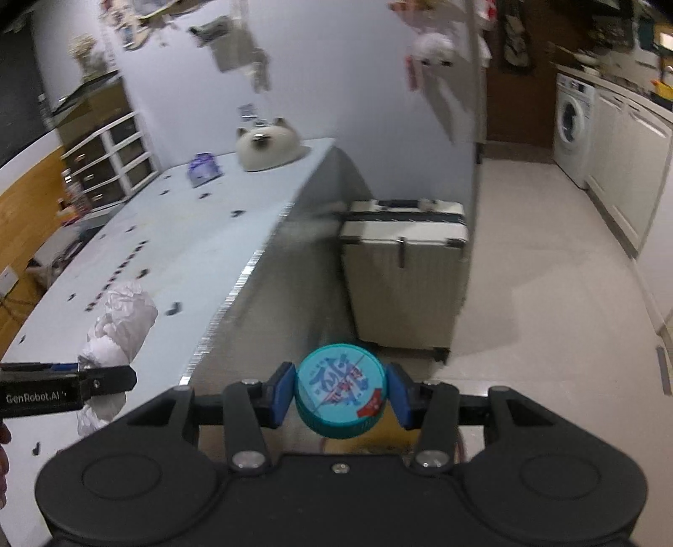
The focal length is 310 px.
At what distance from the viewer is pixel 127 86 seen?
77.5cm

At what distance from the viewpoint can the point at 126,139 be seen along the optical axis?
2.757ft

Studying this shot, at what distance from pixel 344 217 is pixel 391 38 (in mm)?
544

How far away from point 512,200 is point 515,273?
0.743m

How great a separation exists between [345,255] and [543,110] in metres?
2.685

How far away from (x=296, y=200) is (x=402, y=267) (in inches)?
14.79

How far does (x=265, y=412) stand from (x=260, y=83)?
0.958m

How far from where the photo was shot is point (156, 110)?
0.853m

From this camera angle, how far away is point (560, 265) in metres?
1.331

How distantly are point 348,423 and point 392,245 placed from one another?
0.720 meters

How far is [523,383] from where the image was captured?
97.7 centimetres

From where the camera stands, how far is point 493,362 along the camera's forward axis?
3.501 feet

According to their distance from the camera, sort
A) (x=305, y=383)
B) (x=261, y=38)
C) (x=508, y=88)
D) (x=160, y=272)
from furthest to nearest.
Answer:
(x=508, y=88) → (x=261, y=38) → (x=160, y=272) → (x=305, y=383)

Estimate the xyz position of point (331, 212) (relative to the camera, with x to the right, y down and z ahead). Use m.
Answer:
(-0.031, -0.214, 0.819)

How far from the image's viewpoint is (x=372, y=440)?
62.0 cm

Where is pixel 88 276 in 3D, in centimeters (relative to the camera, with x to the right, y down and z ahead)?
(-62.0, -3.8, 57.4)

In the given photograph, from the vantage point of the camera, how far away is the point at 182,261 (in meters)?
0.513

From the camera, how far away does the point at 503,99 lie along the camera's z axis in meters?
2.159

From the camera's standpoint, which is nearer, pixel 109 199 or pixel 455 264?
pixel 455 264

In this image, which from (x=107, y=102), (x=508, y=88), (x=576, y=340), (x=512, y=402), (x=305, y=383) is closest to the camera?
(x=512, y=402)

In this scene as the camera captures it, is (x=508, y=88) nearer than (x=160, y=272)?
No

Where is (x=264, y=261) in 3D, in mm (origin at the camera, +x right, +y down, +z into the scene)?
(-128, -49, 496)

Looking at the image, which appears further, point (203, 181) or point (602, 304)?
point (602, 304)
